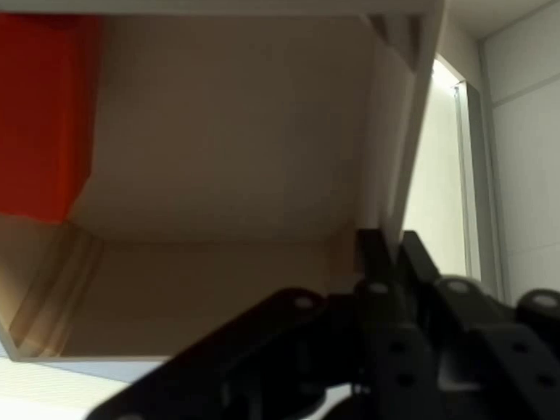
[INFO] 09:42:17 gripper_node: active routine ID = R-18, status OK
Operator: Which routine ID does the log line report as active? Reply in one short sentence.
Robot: The active routine ID is R-18.
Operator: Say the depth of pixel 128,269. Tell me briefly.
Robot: Maybe 0.229 m.
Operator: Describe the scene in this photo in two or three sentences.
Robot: A black robotic gripper reaches in from the bottom of the view, with its fingertips at the side wall of an open, pale box-like container. A bright red object with flat sides sits at the left of the view, and a brightly lit panel and pale wall or ceiling surfaces are visible on the right.
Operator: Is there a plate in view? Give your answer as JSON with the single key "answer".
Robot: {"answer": "no"}
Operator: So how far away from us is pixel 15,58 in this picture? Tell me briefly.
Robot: That's 0.140 m.
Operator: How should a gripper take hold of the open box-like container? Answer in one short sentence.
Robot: Pinch one of its thin side walls gently between the fingers and keep it level when lifting.
